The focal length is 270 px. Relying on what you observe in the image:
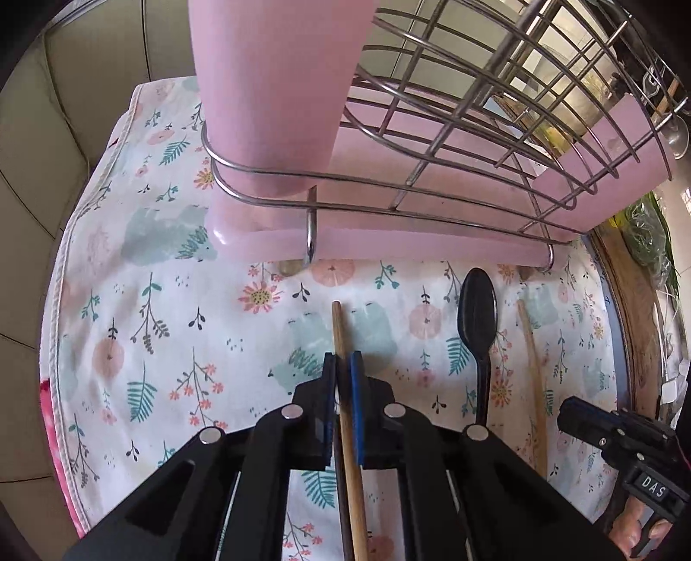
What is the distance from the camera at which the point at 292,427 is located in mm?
74

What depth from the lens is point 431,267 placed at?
16.0cm

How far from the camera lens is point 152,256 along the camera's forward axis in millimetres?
123

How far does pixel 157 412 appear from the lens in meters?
0.100

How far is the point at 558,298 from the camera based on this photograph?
0.188m

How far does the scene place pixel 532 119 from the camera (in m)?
0.293

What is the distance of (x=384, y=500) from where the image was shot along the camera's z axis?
0.359 feet

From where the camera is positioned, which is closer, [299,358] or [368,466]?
[368,466]

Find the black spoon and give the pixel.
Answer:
[477,318]

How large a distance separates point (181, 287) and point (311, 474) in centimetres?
11.8

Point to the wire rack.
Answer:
(496, 95)

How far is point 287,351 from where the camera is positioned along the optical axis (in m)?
0.126

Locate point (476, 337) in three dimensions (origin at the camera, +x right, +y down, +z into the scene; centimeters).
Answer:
(7.8, 2.5, 14.2)

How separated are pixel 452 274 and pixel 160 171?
215mm

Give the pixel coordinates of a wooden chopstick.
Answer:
(347, 413)

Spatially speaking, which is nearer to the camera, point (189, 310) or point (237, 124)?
point (237, 124)

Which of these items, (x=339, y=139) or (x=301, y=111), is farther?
(x=339, y=139)

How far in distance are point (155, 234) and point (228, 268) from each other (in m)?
0.051

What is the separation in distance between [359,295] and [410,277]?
0.035m

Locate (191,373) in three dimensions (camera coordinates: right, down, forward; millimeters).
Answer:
(-74, 39, 111)
